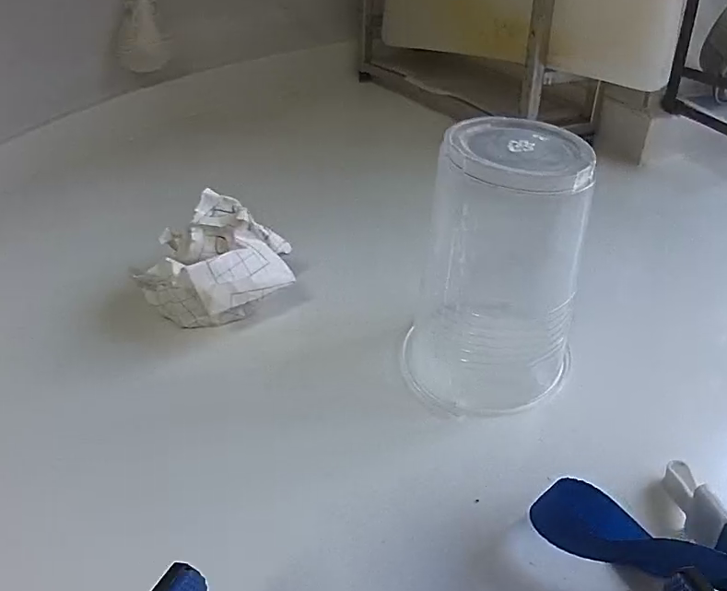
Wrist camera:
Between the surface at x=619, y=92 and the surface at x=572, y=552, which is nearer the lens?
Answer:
the surface at x=572, y=552
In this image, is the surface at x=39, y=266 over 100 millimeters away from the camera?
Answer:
yep
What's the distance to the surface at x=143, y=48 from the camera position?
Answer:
395 millimeters
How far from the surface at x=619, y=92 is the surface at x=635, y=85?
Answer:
98 millimeters
